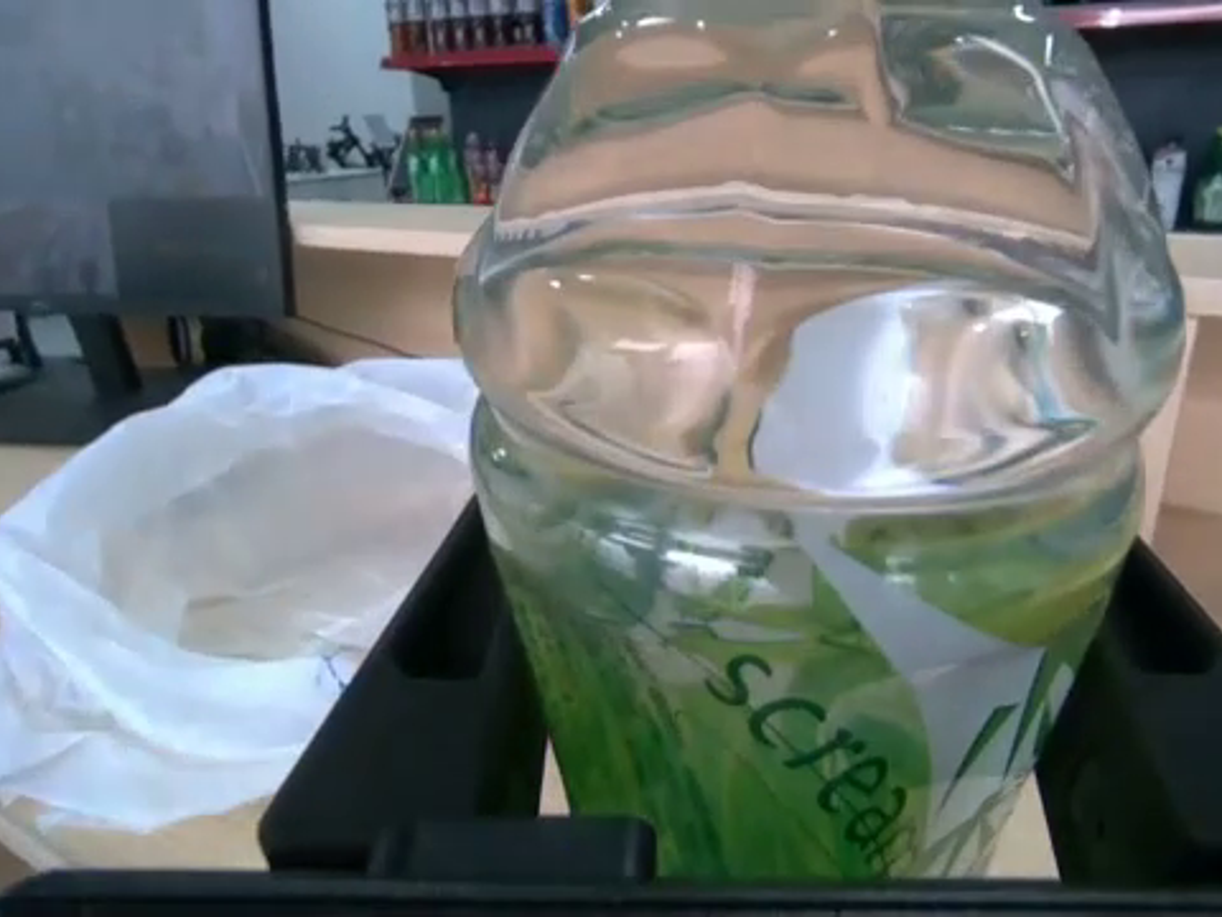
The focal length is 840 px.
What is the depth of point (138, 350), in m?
0.93
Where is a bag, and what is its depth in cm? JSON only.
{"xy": [204, 561], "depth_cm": 50.5}
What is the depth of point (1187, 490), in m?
0.56
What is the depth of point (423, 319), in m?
0.86
